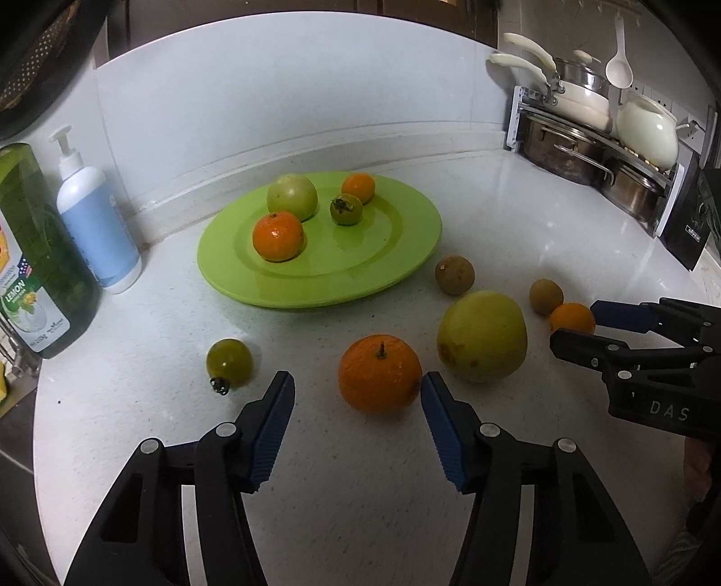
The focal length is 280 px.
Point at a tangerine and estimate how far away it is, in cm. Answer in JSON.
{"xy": [379, 371], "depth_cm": 11.8}
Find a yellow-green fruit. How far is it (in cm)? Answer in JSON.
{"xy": [481, 342], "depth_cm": 11.9}
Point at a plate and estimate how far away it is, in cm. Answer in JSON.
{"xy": [344, 263], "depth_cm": 21.4}
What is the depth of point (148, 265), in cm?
24.3
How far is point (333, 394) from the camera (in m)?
0.147
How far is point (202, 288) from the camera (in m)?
0.211
